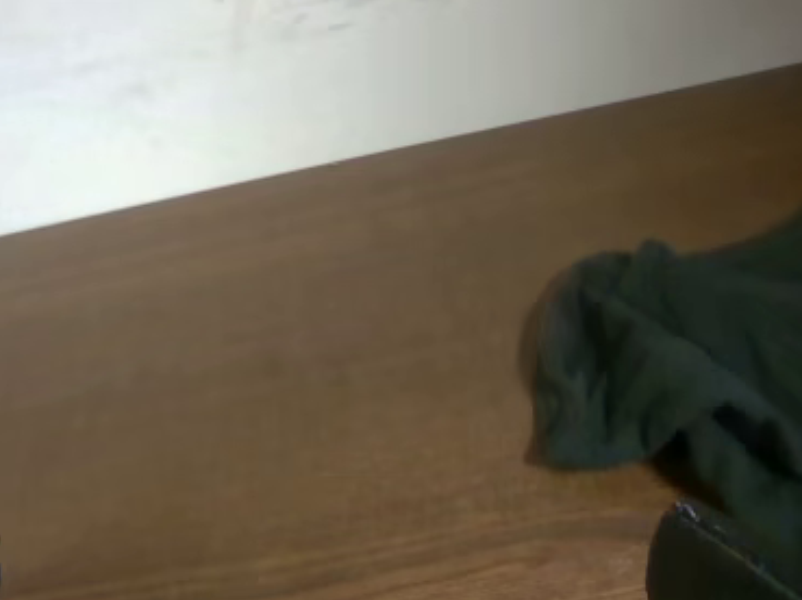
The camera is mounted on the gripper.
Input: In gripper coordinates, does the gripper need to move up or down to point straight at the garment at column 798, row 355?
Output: down
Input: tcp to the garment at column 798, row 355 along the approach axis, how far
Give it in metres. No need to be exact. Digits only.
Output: 0.22
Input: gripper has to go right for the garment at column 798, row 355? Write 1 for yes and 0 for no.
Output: 1
